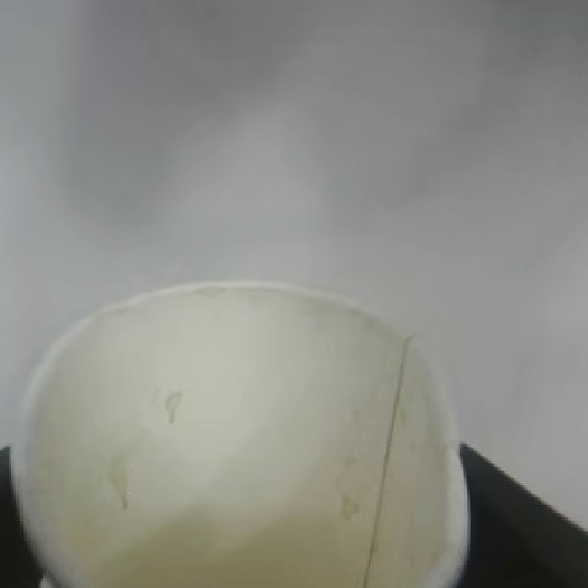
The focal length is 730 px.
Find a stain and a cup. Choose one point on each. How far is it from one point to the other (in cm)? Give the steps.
Stain: at (172, 399), depth ~ 15.3 cm
Cup: at (239, 484), depth ~ 16.6 cm
Gap in the image plane ~ 2.5 cm
Depth gap = 16.6 - 15.3 = 1.3 cm
Distance = sqrt(gap in the image plane**2 + depth gap**2) = sqrt(2.5**2 + 1.3**2) = 2.8 cm
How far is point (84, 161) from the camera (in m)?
0.201
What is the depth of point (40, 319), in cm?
21.7
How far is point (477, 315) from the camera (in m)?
0.181
